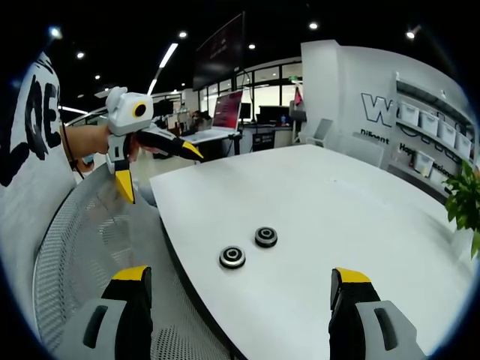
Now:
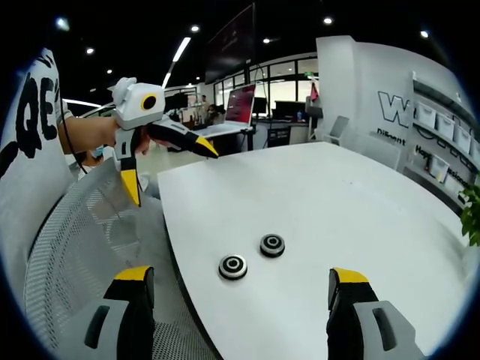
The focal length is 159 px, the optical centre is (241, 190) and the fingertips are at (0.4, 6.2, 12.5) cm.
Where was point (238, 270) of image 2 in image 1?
[237, 260]
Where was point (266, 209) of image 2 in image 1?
[257, 206]
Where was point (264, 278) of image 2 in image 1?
[261, 267]
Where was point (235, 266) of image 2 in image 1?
[234, 256]
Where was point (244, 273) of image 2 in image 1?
[243, 262]
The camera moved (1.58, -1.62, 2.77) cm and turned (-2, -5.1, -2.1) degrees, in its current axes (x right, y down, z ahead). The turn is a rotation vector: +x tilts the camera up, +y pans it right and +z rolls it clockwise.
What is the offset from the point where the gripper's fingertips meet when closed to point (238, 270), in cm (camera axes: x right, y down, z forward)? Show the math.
Same point in image 1: (237, 260)
Lens distortion: too large to triangulate
Depth by eye ~ 21.2 cm
Right of the camera ~ -0.4 cm
Down from the camera ~ 11.6 cm
From the fingertips = (right, down, depth) - fingertips = (-0.4, 11.6, 21.2) - (0.4, 6.2, 12.5) = (-0.8, 5.4, 8.7) cm
If I closed now, would that point be between the fingertips? no
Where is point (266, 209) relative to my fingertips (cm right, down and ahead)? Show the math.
Same point in image 1: (257, 206)
Lens distortion: small
Without the rotation = (257, 206) rotated by (2, 5.1, 2.1) degrees = (271, 201)
Parallax in y = 201 - 209 = -8 px, too small to triangulate
Depth by eye ~ 37.1 cm
Right of the camera = (x - centre x) * depth / focal length = (266 - 241) * 37.1 / 159 = 5.8 cm
Down from the camera = (y - centre y) * depth / focal length = (209 - 190) * 37.1 / 159 = 4.4 cm
From the fingertips = (right, down, depth) - fingertips = (5.8, 4.4, 37.1) - (0.4, 6.2, 12.5) = (5.4, -1.8, 24.6) cm
If I closed now, would that point be between the fingertips? no
